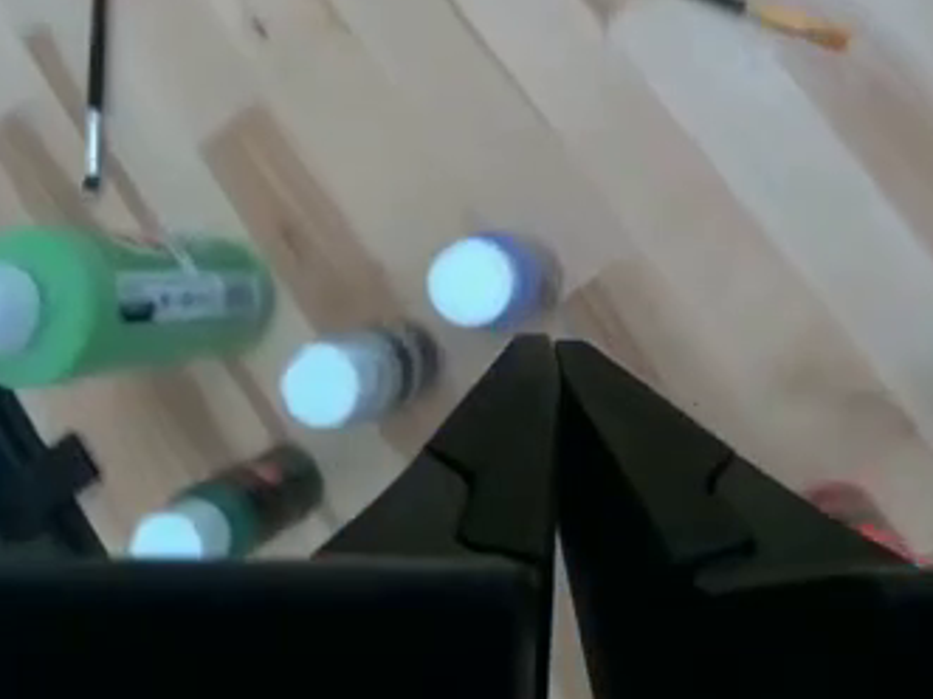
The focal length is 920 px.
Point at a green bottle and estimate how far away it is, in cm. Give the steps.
Location: (77, 302)
Endpoints: (88, 232), (88, 373)
Size in pixels = 373 − 232 = 141 px
True size ≈ 4.4 cm
Depth = focal length × true size / size in pixels = 920 × 4.4 / 141 = 28.7 cm
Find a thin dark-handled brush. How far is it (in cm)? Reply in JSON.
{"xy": [779, 18], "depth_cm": 36.5}
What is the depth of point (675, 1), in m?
0.375
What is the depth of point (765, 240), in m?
0.362
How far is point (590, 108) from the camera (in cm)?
38.0
